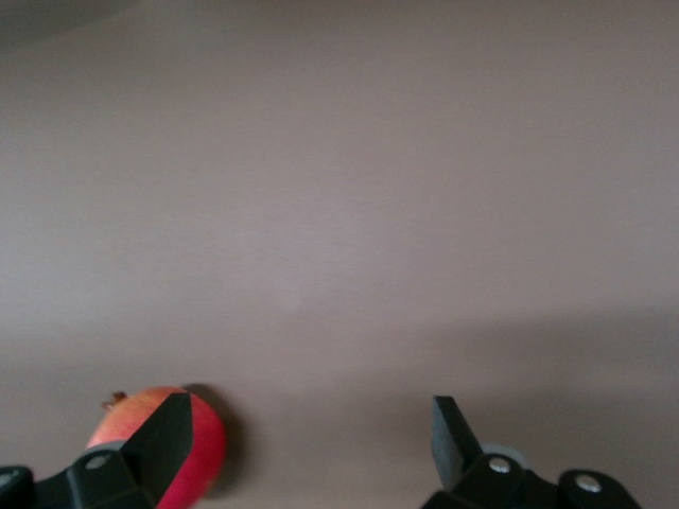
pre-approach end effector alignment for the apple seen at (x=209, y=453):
Left 72 millimetres / down 75 millimetres.
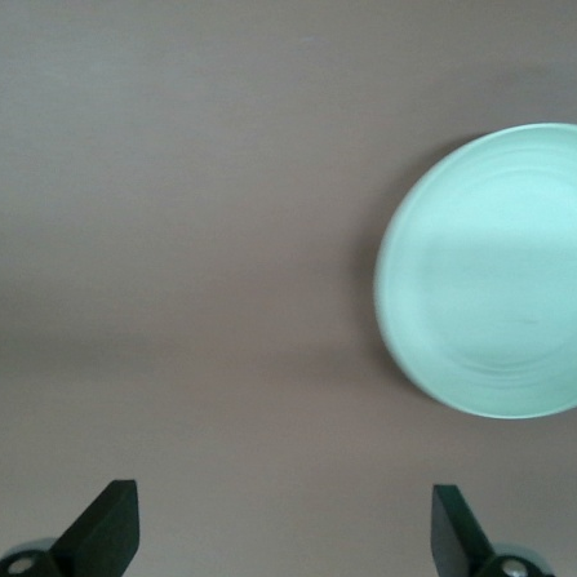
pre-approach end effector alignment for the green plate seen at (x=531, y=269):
Right 176 millimetres / up 66 millimetres.
